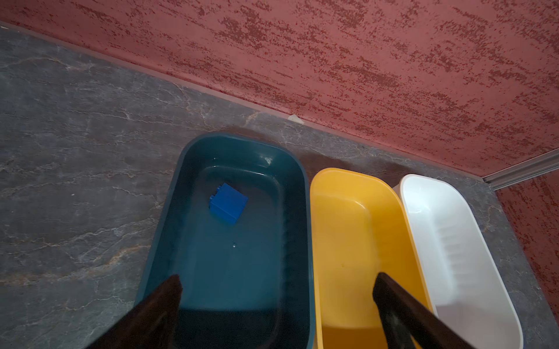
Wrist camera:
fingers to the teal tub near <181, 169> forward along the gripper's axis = 5.6 inches
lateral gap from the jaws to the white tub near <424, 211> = right by 12.3 inches
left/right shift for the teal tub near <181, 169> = left by 4.2 inches
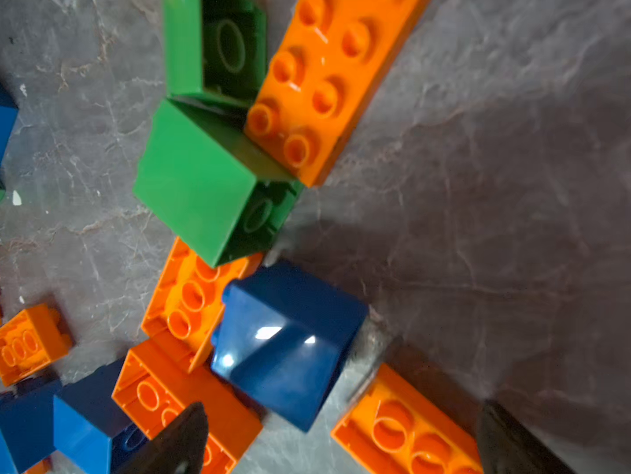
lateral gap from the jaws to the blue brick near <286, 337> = left by 0.6 inches
